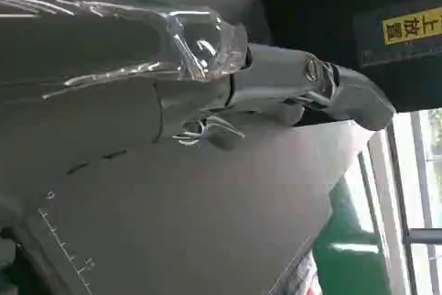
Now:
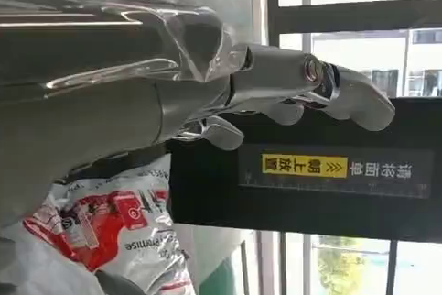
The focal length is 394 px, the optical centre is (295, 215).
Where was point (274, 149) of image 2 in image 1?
[396, 11]
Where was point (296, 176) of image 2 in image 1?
[428, 38]
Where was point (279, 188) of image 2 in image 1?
[407, 58]
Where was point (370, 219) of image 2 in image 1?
out of view
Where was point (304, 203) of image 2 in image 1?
[440, 70]
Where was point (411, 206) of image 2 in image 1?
out of view
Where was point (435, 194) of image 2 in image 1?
out of view
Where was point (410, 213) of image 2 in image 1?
out of view
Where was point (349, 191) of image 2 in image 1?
out of view
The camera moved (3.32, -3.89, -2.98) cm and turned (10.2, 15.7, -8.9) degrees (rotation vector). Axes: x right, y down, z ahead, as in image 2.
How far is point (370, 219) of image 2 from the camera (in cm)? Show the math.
Match in image 1: out of view, so can't triangulate
Estimated depth ≈ 41.7 cm
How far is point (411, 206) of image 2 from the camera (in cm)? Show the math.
Match in image 1: out of view, so can't triangulate
Estimated depth ≈ 40.2 cm
